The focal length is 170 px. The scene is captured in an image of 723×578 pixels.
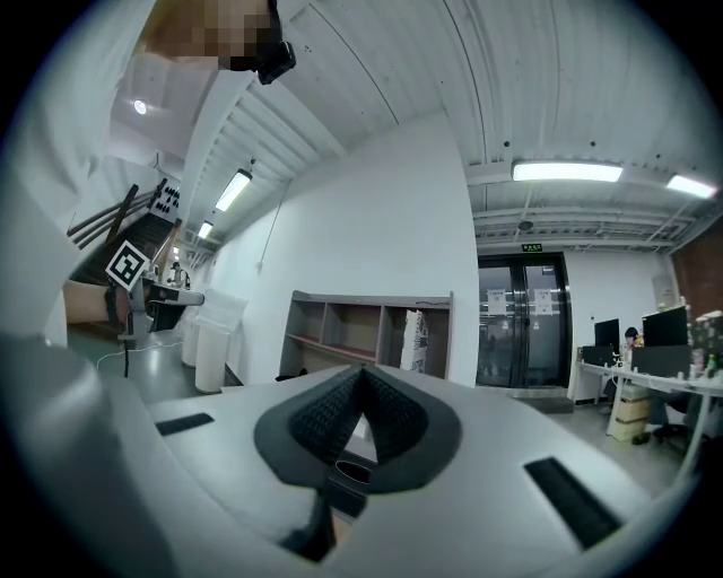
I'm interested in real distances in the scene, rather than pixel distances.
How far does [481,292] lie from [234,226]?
5590 mm

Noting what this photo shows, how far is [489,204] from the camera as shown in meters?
1.93

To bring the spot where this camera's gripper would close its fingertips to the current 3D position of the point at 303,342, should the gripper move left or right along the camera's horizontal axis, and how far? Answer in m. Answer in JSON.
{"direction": "left", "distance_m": 0.388}

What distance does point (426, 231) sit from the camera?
798 mm

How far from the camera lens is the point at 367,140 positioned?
136.4 centimetres

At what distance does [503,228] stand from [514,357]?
221.4 centimetres

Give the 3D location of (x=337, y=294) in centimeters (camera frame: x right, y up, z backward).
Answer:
(-16.5, -6.9, -99.3)

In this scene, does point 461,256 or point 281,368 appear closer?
point 461,256

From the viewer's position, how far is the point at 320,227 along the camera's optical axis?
127.9 cm

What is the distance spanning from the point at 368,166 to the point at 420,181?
0.53 meters

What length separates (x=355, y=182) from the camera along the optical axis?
1226 millimetres

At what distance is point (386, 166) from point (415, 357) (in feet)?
4.03

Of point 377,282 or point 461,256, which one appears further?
point 377,282

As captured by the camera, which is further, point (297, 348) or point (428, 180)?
point (297, 348)

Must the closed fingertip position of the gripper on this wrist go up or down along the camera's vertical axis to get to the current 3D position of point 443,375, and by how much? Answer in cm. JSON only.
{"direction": "down", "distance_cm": 31.1}

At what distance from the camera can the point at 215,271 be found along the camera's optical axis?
333.8 centimetres

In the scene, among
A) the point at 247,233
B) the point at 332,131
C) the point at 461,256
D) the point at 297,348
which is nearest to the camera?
the point at 461,256

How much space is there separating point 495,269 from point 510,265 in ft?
0.99

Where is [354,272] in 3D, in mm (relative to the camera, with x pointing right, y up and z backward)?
(-63, 56, -968)

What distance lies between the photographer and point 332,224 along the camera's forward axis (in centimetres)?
120.4

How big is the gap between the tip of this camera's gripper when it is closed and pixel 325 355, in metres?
0.91

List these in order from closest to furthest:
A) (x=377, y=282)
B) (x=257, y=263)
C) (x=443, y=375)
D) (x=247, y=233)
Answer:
1. (x=443, y=375)
2. (x=377, y=282)
3. (x=257, y=263)
4. (x=247, y=233)

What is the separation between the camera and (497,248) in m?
2.63

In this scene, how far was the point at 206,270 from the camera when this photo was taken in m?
4.22

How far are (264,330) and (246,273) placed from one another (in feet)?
3.32

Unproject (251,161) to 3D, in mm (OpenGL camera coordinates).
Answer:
(-1524, 1614, -1745)

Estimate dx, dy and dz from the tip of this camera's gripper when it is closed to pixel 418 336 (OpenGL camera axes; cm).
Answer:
(19.4, -13.9, -46.1)
